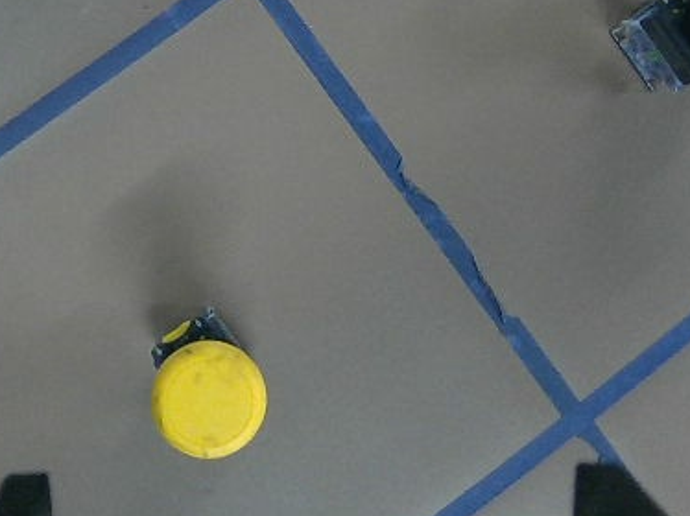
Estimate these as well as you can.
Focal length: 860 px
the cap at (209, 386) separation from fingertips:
5 inches.
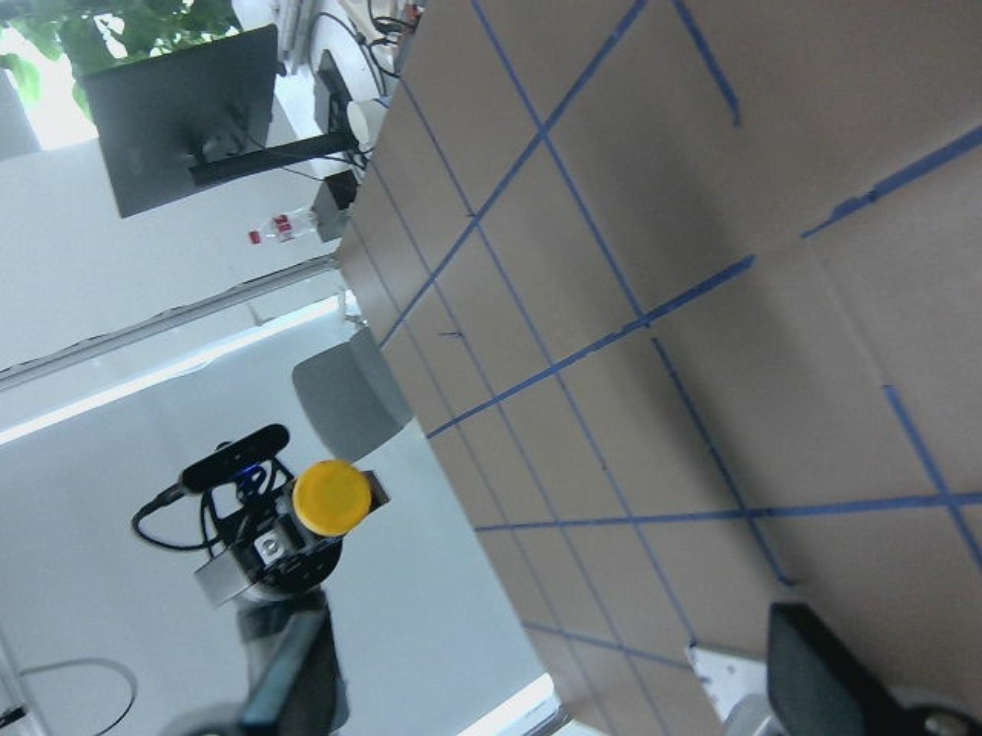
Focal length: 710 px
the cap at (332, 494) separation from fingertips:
11 inches.
